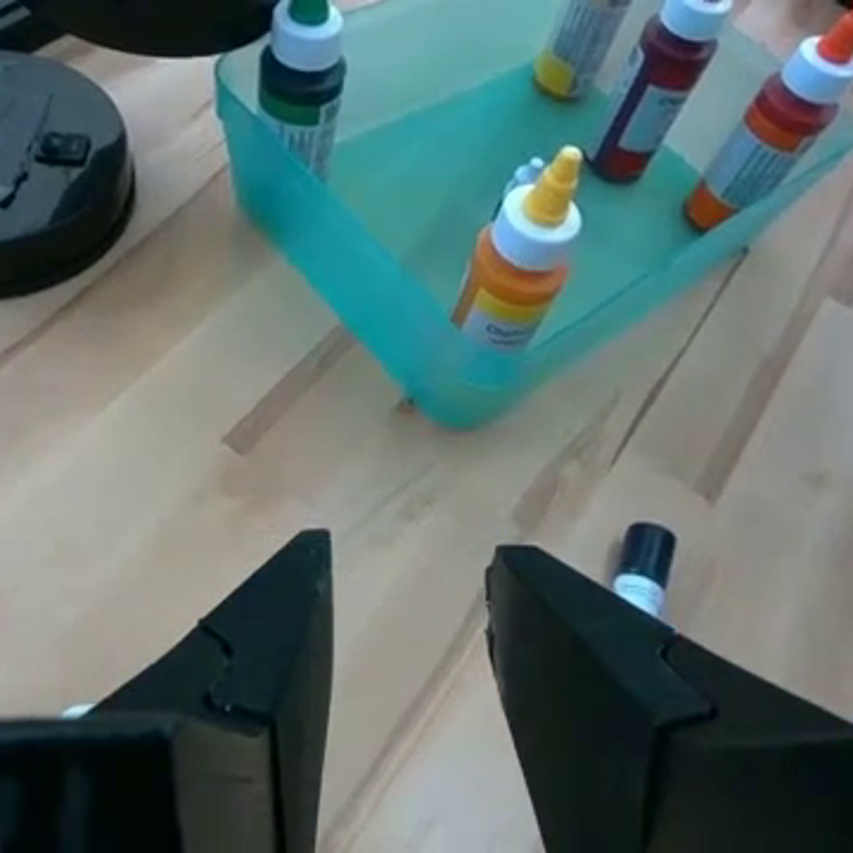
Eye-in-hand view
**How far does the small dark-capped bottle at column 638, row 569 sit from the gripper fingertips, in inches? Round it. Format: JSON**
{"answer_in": 8}

